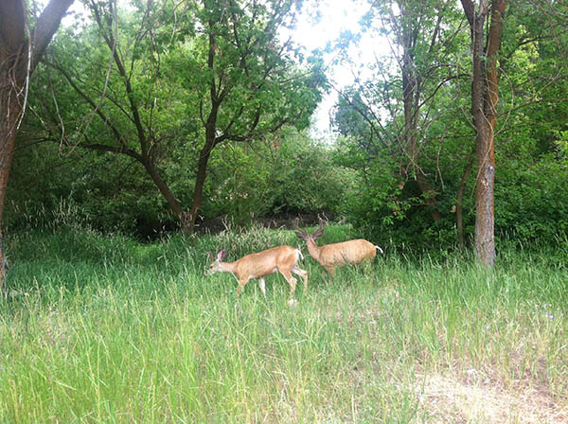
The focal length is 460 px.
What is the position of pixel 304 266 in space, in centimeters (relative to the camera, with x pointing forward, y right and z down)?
(709, 32, 85)

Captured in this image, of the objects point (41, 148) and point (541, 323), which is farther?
point (41, 148)

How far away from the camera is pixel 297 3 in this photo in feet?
25.1

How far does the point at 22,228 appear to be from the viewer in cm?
1152

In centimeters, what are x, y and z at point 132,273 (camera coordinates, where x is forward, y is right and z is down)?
(638, -213, 87)

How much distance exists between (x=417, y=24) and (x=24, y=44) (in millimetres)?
6055

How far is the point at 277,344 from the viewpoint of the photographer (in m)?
3.41

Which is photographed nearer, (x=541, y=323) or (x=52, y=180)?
(x=541, y=323)

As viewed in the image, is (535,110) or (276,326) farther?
(535,110)

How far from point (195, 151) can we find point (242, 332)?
32.8ft

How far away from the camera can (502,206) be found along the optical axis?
25.8ft

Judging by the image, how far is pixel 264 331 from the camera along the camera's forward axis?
3785 millimetres

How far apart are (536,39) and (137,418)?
771 centimetres

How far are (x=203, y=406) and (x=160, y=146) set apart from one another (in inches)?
414

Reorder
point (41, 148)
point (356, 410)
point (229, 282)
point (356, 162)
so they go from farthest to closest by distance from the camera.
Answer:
1. point (41, 148)
2. point (356, 162)
3. point (229, 282)
4. point (356, 410)

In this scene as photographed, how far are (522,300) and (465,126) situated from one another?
392 cm

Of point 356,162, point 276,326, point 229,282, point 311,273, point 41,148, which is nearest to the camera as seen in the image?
point 276,326

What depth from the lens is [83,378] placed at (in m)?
2.88

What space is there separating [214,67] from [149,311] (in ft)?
19.4

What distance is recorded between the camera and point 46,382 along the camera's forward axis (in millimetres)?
2822

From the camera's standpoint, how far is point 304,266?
7090 millimetres

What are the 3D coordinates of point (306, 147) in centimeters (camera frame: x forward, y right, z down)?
(2092, 102, -298)

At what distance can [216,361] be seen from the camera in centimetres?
297
